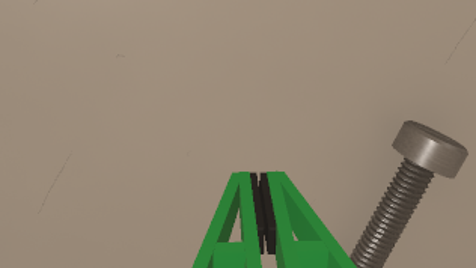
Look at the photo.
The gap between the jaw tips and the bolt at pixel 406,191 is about 7.0 cm.
